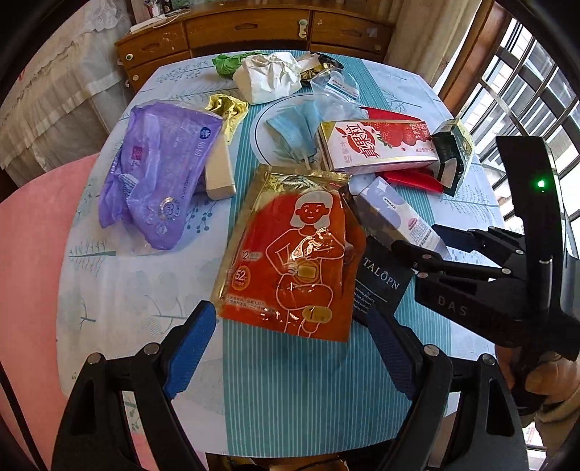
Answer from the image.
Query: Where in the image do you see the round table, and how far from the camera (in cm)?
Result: (120, 308), 17.2 cm
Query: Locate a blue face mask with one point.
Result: (293, 126)
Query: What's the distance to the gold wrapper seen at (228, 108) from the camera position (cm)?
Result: 22.1
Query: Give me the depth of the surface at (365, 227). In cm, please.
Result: 19.7
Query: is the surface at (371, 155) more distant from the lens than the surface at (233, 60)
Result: Nope.
